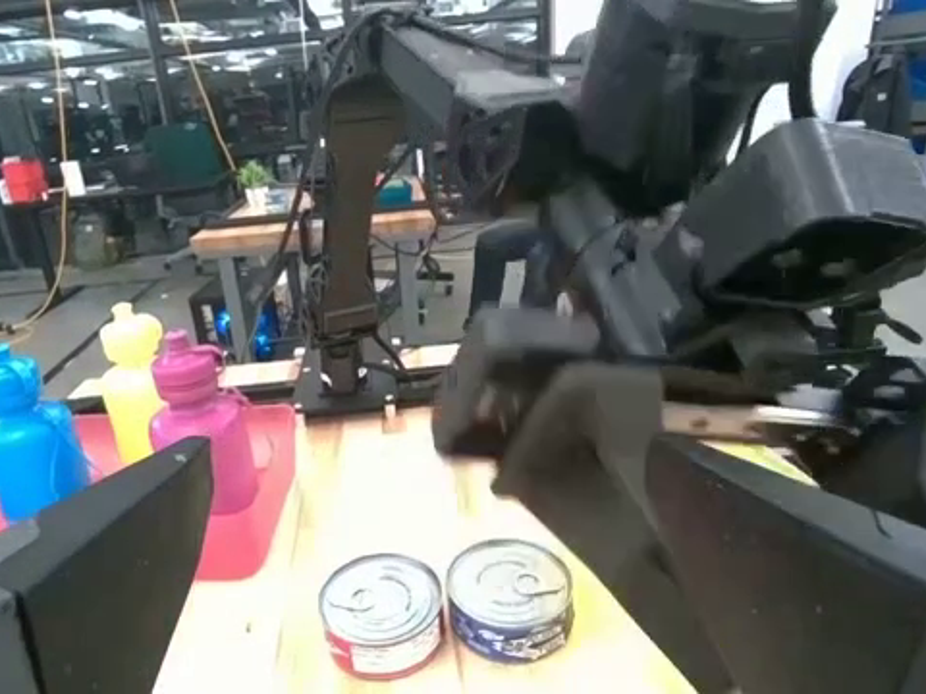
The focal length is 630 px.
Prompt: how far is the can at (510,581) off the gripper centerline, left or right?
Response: 7.6 centimetres right

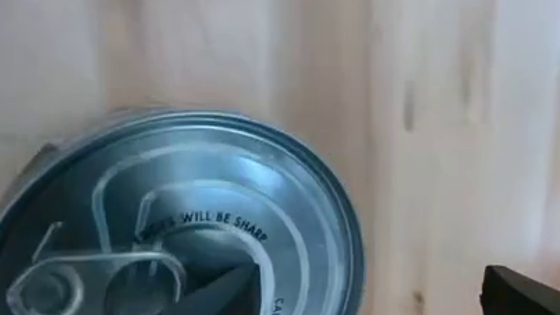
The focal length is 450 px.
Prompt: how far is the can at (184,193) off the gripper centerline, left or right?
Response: 4.3 centimetres left

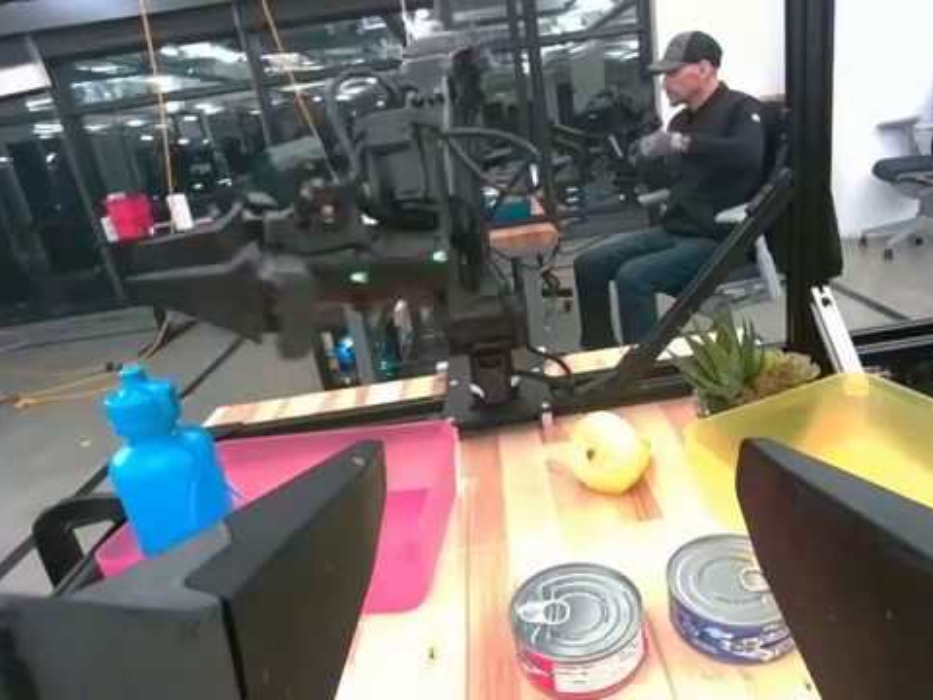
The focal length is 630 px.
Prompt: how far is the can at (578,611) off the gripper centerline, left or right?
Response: 2.9 centimetres right

